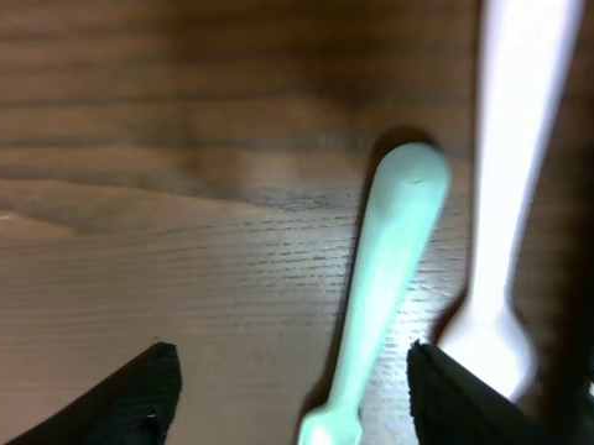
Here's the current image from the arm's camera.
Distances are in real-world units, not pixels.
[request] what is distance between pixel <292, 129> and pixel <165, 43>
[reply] About 4.4 cm, straight-line.
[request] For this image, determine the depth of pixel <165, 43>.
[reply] 11.4 cm, roughly.
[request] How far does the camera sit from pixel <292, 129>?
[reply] Around 12.1 cm.
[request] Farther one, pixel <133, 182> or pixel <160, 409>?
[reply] The more distant is pixel <133, 182>.
